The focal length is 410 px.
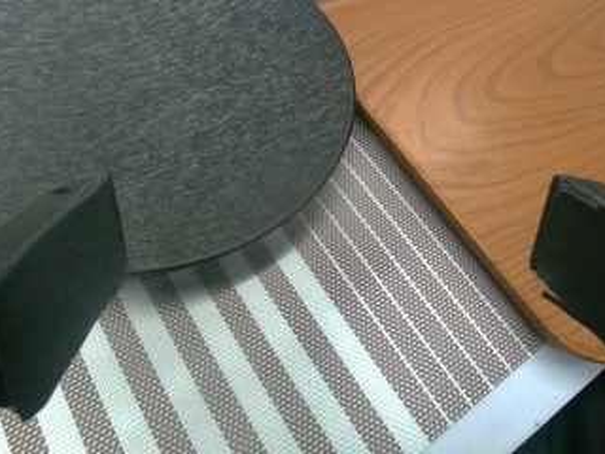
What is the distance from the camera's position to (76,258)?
0.07 m

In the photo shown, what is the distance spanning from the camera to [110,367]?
16.8 centimetres

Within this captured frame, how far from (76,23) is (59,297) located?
0.714 feet

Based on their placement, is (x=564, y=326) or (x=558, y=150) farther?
(x=558, y=150)

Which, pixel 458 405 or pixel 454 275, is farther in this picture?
pixel 454 275

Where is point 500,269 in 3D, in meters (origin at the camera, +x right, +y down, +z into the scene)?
(0.092, 0.020, 0.190)

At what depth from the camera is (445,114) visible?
9.29 inches

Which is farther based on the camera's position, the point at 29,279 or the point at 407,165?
the point at 407,165

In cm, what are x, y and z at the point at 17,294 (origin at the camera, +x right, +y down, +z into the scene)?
(-4.2, 1.0, 6.1)

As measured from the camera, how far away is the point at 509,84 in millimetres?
249

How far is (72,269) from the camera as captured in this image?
7.4cm

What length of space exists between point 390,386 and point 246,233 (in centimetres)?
8.9

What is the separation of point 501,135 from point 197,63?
0.18 m

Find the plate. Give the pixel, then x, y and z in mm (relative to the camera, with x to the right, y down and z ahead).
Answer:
[137,114], at (-85, -58, 210)

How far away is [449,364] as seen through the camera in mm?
180

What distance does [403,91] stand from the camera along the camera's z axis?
0.791ft

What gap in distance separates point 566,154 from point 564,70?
6.6 centimetres

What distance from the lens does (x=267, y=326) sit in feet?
0.59
